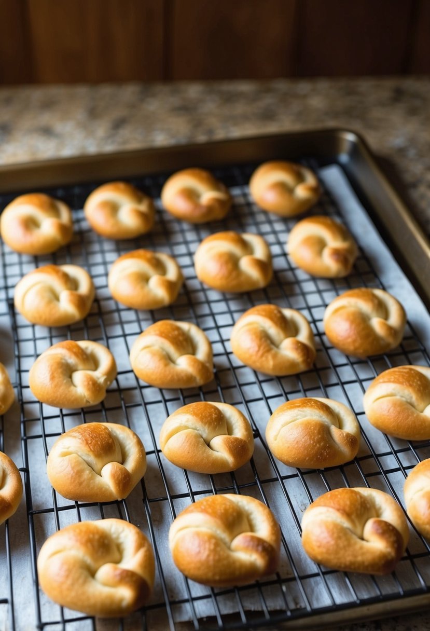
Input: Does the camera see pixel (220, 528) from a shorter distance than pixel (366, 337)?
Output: Yes
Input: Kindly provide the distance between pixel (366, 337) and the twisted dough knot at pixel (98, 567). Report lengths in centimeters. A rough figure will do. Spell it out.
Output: Twenty-three centimetres
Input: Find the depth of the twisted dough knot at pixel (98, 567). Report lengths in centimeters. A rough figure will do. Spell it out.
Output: Fifty-three centimetres
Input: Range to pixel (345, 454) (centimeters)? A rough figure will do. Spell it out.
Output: Fifty-nine centimetres
